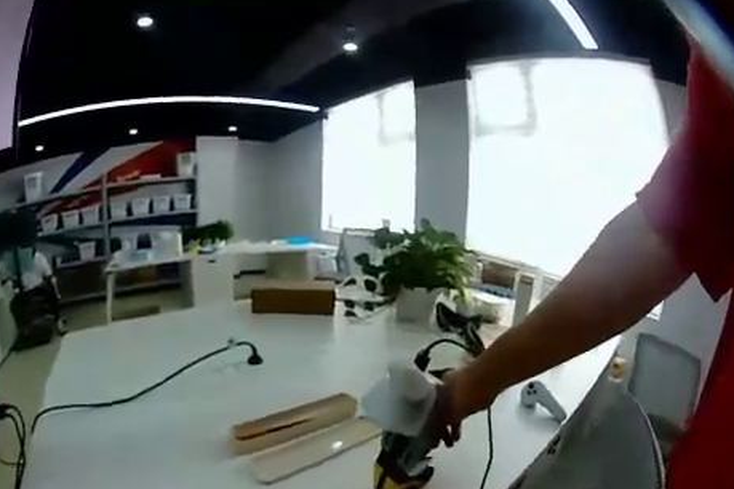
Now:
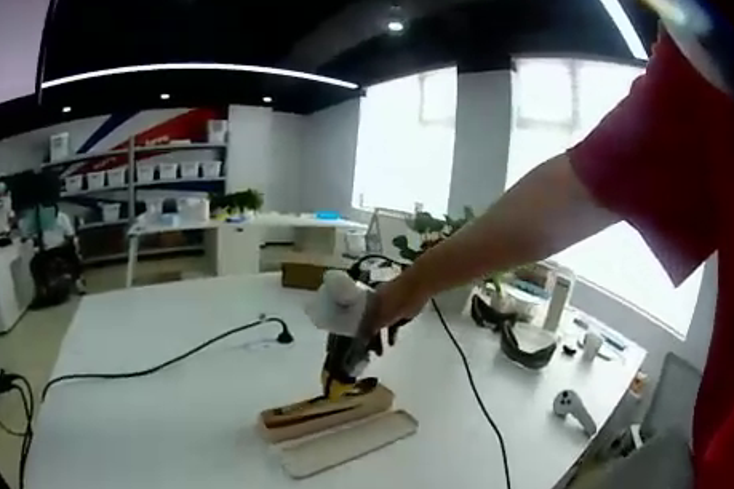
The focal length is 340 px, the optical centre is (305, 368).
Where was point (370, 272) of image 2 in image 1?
[335, 291]
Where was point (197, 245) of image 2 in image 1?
[172, 278]
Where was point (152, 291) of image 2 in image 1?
[131, 325]
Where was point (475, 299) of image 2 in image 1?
[440, 306]
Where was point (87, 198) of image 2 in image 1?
[63, 238]
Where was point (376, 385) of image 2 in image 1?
[341, 396]
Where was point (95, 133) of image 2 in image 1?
[67, 171]
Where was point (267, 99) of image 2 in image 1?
[233, 129]
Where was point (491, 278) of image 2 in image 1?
[454, 285]
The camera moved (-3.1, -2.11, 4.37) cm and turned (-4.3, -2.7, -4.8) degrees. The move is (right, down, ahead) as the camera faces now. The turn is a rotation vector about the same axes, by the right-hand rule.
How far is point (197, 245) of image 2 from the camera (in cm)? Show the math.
In image 1: (172, 278)
Lens distortion: too large to triangulate
Depth ≈ 502.1 cm
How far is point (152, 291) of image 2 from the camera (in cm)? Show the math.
In image 1: (131, 325)
Lens distortion: too large to triangulate
Depth ≈ 106.6 cm
